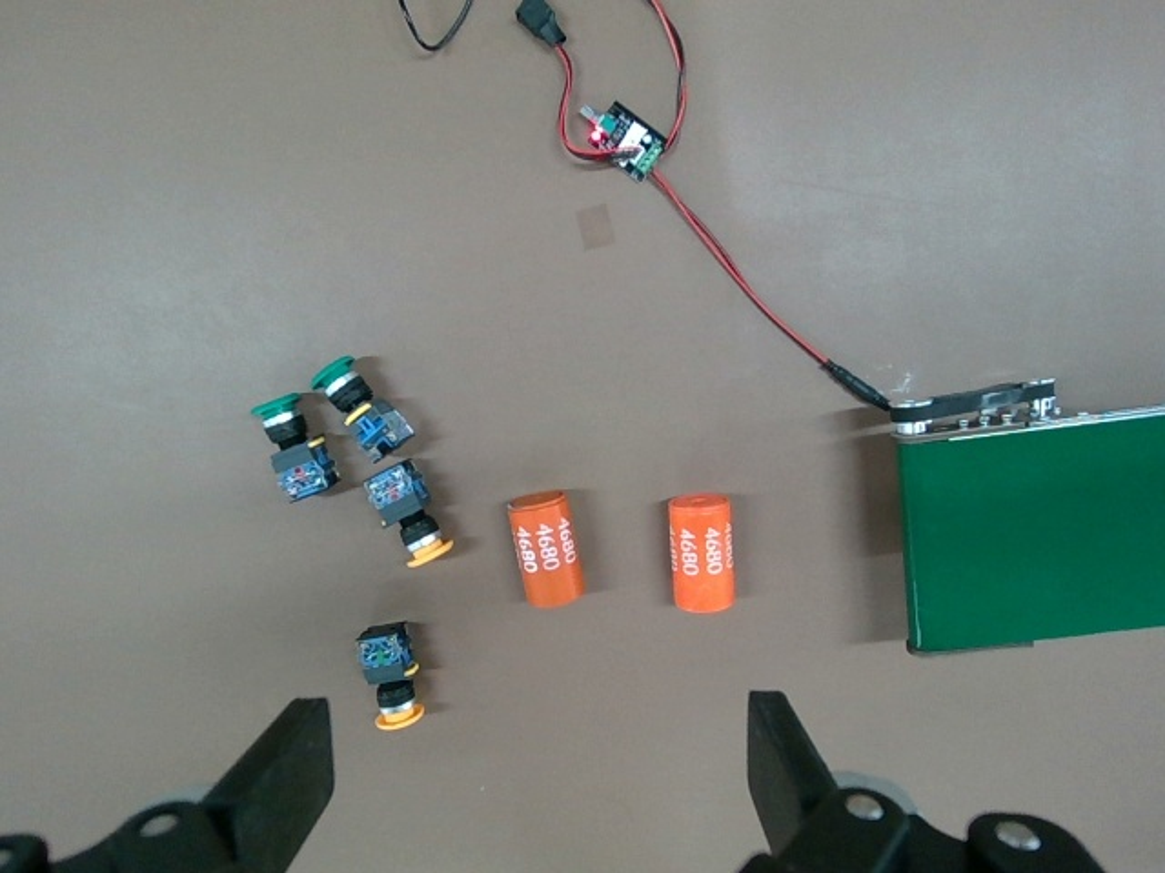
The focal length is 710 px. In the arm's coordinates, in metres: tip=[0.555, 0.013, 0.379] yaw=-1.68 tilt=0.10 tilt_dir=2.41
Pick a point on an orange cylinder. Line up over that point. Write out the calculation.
Orange cylinder: pixel (539, 519)
Spot straight below the gripper: (603, 441)
Offset right in the picture ≈ -0.046 m
Offset up in the picture ≈ -0.050 m
Picture right, in the arm's axes = (cos(yaw), sin(yaw)) = (cos(-1.68), sin(-1.68)) = (-0.109, -0.994)
Picture up, in the arm's axes = (-sin(yaw), cos(yaw)) = (0.994, -0.109)
Move = offset right * picture right + offset up * picture up = -0.046 * (-0.109, -0.994) + (-0.050) * (0.994, -0.109) = (-0.045, 0.051) m
Target = tip + move = (0.555, 0.013) + (-0.045, 0.051) = (0.510, 0.064) m
Distance to move = sqrt((-0.045)^2 + 0.051^2) = 0.068 m
Lined up to begin with (within 0.02 m)? 0.068 >= 0.02, so no
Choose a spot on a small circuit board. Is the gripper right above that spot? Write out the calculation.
Small circuit board: pixel (621, 128)
Spot straight below the gripper: (603, 441)
Offset right in the picture ≈ 0.017 m
Offset up in the picture ≈ 0.228 m
Picture right, in the arm's axes = (cos(yaw), sin(yaw)) = (cos(-1.68), sin(-1.68)) = (-0.109, -0.994)
Picture up, in the arm's axes = (-sin(yaw), cos(yaw)) = (0.994, -0.109)
Move = offset right * picture right + offset up * picture up = 0.017 * (-0.109, -0.994) + 0.228 * (0.994, -0.109) = (0.225, -0.042) m
Target = tip + move = (0.555, 0.013) + (0.225, -0.042) = (0.780, -0.029) m
Distance to move = sqrt(0.225^2 + (-0.042)^2) = 0.229 m
Lined up (within 0.02 m)? 0.229 >= 0.02, so no
